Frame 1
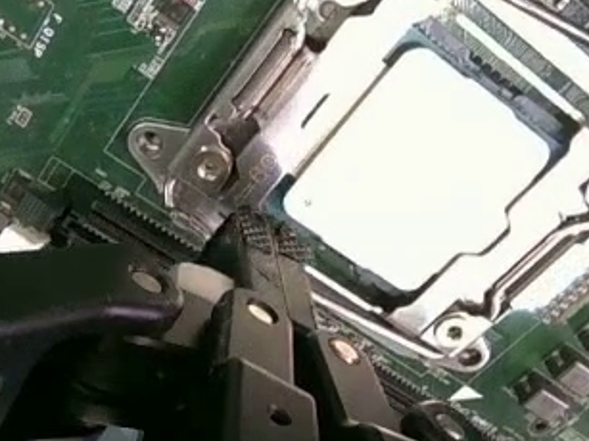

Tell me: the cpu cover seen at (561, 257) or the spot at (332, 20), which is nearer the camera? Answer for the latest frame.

the spot at (332, 20)

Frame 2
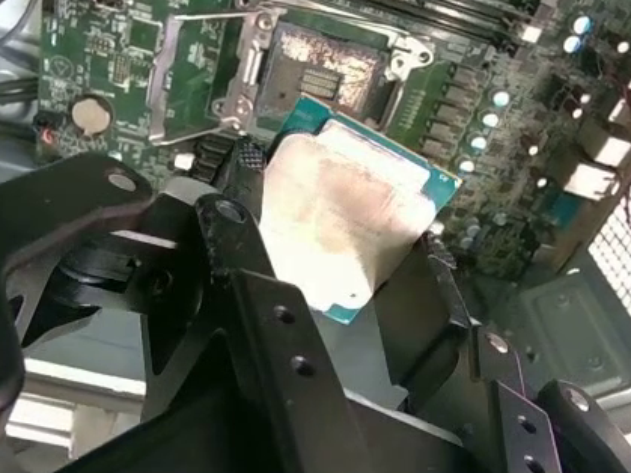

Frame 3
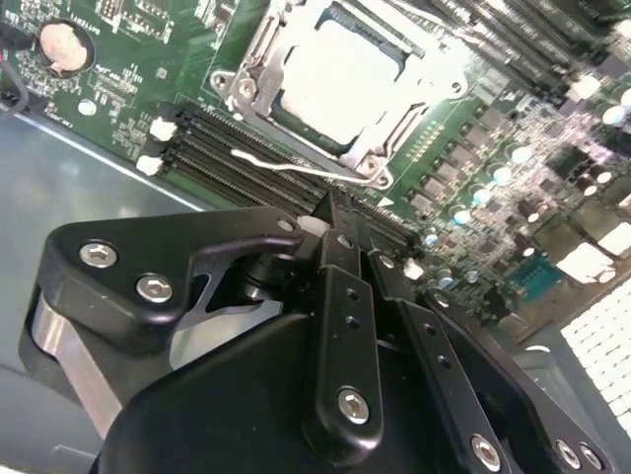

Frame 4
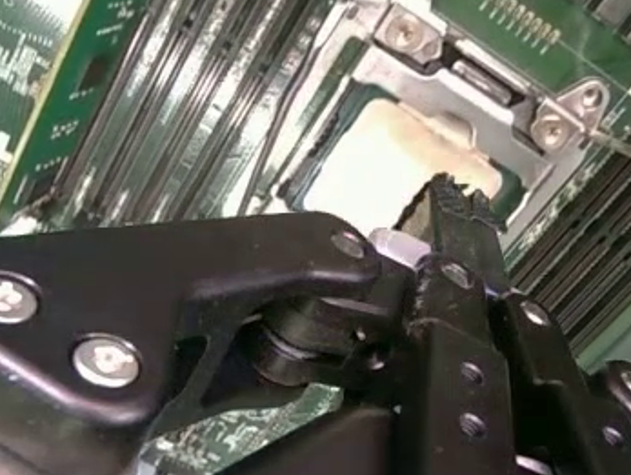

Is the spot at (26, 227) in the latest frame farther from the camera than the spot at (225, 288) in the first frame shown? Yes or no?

yes

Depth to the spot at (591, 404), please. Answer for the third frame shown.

approximately 17.3cm

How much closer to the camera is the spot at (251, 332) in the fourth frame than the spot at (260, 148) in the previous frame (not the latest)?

8.8cm

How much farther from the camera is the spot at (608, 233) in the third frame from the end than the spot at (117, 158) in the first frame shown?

15.5cm

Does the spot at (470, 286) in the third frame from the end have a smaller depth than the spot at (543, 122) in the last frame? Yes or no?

no

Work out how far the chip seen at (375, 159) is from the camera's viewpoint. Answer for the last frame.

approximately 18.9cm

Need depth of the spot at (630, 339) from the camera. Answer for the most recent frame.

approximately 21.9cm

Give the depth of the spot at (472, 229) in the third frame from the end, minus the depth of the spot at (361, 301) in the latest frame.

24.6cm

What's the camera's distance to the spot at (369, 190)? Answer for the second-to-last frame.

approximately 20.8cm

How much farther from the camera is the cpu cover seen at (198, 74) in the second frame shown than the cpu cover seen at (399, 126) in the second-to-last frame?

12.7cm

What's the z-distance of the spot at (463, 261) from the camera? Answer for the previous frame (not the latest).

approximately 22.9cm

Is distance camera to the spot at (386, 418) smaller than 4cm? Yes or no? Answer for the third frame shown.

no

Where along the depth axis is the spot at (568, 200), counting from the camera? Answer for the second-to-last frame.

approximately 20.5cm

